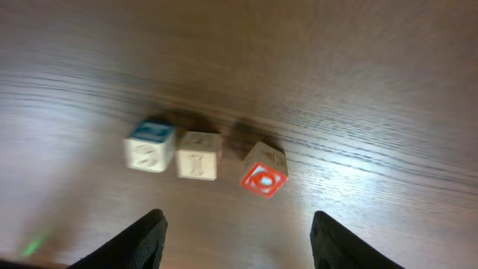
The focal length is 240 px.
**Is the blue-topped block on the gripper's right or left side?**
left

**left or right of the gripper, the cube at (264, 164)?**
right

**If the end effector travels 20 cm straight along where it's pointed, does it stop short of the cube at (264, 164)? Yes or no?**
No

**How far forward, along the gripper's axis, is the blue-topped block from the tips of the jaws? (Unit: centimetres) Number only.**
10.3

